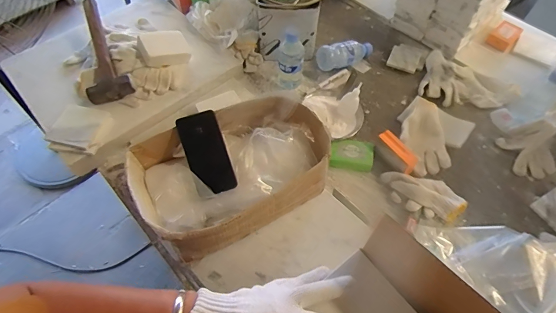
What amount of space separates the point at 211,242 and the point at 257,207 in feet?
0.324

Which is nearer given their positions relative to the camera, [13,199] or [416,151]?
[416,151]

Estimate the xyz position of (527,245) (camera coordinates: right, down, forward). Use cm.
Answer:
(45.3, 16.1, 63.1)

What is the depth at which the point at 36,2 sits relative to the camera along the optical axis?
184.5 cm

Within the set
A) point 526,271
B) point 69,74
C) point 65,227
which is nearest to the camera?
point 526,271

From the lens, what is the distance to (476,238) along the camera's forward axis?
26.22 inches

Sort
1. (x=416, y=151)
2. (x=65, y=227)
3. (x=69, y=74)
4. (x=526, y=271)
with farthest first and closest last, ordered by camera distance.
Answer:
1. (x=65, y=227)
2. (x=69, y=74)
3. (x=416, y=151)
4. (x=526, y=271)

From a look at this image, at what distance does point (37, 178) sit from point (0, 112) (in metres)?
0.408

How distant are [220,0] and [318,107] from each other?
40.7cm

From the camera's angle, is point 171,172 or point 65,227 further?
point 65,227

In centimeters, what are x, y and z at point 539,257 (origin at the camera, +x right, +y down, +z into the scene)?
(46.3, 17.9, 61.5)

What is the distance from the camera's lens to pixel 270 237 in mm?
674

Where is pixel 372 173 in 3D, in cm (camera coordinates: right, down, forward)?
(20.5, 3.8, 75.5)

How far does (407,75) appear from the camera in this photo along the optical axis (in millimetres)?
911

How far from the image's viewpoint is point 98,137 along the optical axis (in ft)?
2.380

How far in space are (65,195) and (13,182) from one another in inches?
8.36

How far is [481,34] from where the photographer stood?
986 mm

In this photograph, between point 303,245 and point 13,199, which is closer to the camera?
point 303,245

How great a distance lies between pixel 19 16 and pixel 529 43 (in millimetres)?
2250

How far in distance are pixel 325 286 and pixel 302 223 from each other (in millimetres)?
294

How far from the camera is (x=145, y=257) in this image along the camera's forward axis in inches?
56.86

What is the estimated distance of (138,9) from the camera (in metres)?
0.969

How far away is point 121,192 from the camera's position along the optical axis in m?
0.729
